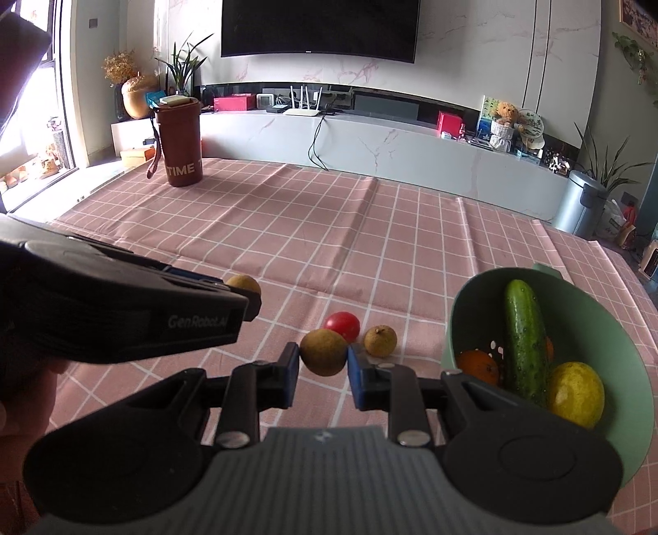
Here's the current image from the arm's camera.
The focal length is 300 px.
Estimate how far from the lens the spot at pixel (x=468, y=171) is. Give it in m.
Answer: 1.475 m
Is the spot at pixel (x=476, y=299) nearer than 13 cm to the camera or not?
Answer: no
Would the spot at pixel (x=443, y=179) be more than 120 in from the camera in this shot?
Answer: no
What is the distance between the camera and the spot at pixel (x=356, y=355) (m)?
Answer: 0.117 m
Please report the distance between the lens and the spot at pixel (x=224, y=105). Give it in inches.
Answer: 68.2 in
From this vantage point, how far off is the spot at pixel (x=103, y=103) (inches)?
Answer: 68.6 in
